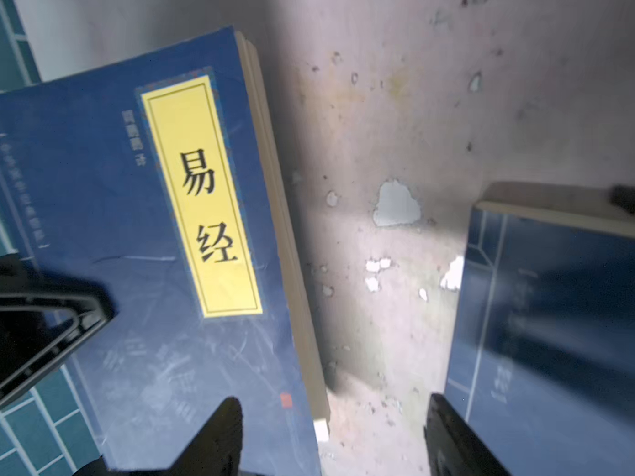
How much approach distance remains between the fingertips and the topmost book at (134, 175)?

~2.6 inches.

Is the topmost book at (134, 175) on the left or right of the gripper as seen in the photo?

Left.

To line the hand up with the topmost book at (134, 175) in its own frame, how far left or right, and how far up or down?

Left 3.3 inches and up 1.9 inches.

